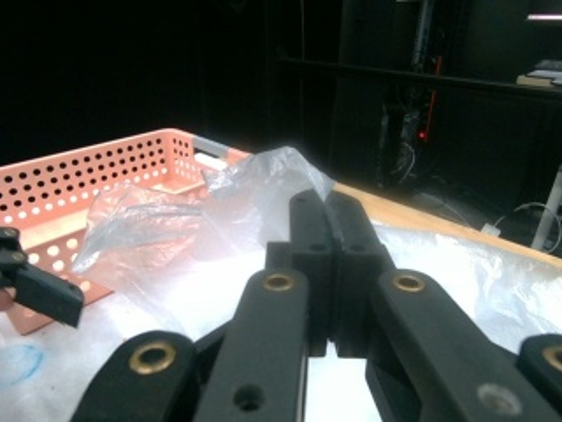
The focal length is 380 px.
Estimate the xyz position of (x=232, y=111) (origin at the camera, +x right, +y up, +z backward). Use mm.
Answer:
(-192, 398, -1537)

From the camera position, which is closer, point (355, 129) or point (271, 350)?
point (271, 350)

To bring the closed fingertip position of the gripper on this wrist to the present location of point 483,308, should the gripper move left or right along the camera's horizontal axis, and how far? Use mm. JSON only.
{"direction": "right", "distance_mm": 148}

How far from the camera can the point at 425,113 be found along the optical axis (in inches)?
78.82

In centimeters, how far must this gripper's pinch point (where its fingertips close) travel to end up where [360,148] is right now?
173.6

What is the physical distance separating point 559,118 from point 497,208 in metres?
0.455

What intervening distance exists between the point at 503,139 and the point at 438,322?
187.7 cm

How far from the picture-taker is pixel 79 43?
3.383ft

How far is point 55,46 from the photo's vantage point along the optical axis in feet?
3.234

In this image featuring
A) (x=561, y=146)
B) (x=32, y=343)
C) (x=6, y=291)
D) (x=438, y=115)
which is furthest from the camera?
(x=438, y=115)

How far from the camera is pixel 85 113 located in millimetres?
1086

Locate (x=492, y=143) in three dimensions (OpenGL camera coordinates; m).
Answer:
(0.959, 0.307, -1.697)

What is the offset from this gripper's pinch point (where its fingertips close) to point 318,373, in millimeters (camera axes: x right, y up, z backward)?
(16, -112, -164)

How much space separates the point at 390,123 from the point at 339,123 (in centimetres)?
36.7

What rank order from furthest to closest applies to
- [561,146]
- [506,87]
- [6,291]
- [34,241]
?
[561,146]
[506,87]
[34,241]
[6,291]

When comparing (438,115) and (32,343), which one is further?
(438,115)

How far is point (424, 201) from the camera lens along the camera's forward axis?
6.105 feet

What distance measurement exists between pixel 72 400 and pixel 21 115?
0.931m

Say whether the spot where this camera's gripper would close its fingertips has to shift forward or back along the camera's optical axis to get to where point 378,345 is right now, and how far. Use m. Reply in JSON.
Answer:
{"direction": "back", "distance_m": 0.037}

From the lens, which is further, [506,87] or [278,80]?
[278,80]

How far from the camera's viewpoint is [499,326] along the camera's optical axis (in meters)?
0.283

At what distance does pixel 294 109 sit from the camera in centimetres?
160.6

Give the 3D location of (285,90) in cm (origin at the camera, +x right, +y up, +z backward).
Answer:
(1.9, 49.1, -155.8)

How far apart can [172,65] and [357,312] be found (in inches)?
53.66

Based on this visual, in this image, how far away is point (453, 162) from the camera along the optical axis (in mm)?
1915

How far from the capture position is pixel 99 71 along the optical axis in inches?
42.81

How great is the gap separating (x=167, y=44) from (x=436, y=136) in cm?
141.9
